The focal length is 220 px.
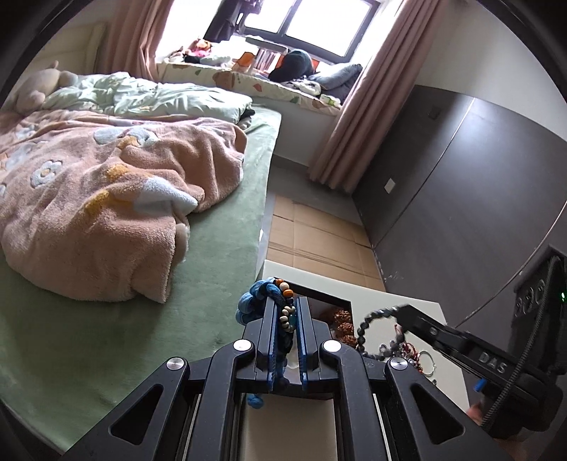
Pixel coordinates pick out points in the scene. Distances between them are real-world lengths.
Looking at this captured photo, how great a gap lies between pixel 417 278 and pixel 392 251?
28.1 centimetres

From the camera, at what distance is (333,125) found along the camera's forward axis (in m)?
1.396

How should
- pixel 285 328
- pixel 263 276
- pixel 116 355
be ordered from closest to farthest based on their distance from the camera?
1. pixel 285 328
2. pixel 116 355
3. pixel 263 276

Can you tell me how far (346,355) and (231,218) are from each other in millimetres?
340

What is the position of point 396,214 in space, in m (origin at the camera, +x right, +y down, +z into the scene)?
(0.682, -0.200, 1.209)

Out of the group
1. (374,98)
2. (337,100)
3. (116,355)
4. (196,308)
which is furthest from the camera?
(337,100)

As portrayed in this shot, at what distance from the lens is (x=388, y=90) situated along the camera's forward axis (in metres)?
1.122

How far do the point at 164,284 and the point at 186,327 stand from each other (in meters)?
0.054

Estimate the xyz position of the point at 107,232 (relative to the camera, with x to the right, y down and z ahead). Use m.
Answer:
(-0.177, -0.014, 0.165)

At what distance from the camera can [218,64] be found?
1.452 m

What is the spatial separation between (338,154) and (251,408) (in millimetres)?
1622

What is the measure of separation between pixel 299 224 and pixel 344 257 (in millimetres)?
321

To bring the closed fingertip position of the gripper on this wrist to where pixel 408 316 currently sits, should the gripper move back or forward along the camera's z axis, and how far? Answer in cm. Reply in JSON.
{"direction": "forward", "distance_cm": 2.4}

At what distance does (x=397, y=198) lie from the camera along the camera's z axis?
4.029 feet

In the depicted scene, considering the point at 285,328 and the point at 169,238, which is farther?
the point at 169,238

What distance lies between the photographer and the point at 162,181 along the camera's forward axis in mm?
243

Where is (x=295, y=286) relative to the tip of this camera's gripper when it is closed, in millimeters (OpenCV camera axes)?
(12, 11, 116)

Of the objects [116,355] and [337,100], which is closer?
[116,355]

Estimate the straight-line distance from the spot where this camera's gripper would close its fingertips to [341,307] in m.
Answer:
0.148

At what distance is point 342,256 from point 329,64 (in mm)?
2146

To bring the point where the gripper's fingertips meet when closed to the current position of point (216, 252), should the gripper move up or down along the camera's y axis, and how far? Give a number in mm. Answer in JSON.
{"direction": "up", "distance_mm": 26}

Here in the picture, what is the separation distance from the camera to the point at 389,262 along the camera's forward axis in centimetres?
116.6

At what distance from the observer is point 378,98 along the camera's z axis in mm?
1168

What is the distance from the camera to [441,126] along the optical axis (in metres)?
0.894

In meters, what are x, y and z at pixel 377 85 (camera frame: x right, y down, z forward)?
(0.639, -1.113, 1.106)

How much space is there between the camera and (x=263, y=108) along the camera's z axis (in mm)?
1272

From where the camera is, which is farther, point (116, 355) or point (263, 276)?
point (263, 276)
